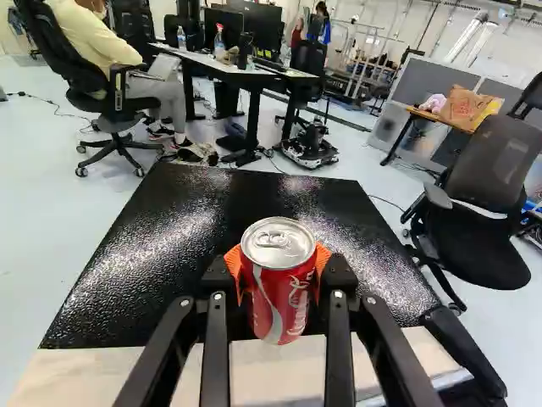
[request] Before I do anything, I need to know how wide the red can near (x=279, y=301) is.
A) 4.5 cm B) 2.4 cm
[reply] A) 4.5 cm
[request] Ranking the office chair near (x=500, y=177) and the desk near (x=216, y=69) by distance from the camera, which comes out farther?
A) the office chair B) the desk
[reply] B) the desk
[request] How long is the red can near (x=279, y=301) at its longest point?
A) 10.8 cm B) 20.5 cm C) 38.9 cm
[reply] A) 10.8 cm
